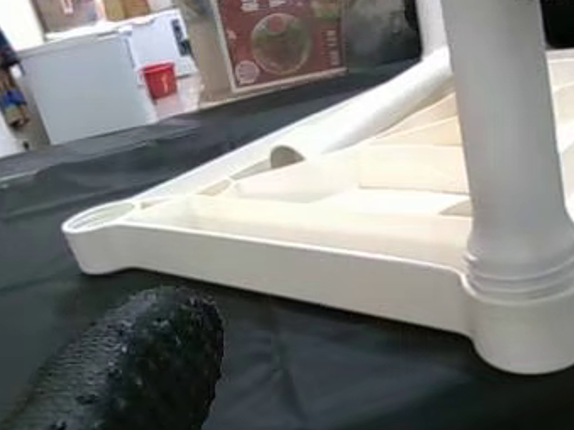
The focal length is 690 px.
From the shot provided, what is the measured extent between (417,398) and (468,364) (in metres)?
0.023

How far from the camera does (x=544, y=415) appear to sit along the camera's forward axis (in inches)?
8.74

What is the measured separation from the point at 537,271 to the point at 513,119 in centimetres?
5.2

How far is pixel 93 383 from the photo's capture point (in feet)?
0.239

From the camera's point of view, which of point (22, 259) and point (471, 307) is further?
point (22, 259)

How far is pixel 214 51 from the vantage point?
0.820 metres

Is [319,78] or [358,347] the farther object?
[319,78]

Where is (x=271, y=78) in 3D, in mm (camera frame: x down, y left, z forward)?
(-162, 16, 846)

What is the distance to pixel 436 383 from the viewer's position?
24.5cm

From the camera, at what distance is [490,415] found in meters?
0.228

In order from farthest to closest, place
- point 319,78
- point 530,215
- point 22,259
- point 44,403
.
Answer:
1. point 319,78
2. point 22,259
3. point 530,215
4. point 44,403

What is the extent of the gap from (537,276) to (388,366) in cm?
7.0

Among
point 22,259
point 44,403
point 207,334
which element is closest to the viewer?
point 44,403

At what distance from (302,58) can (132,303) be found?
2.556ft

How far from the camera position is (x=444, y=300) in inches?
10.11

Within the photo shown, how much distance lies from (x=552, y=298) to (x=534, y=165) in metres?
0.046

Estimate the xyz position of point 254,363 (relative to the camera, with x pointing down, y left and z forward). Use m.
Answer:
(0.060, 0.013, 0.282)

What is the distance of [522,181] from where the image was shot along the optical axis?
21.3cm

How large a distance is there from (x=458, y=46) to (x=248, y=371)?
15.1cm

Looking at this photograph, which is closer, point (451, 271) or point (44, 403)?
point (44, 403)

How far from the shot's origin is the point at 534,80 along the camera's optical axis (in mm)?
201

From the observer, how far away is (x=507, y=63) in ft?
0.643

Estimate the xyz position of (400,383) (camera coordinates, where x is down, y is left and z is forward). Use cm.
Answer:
(6.2, -4.2, 25.0)
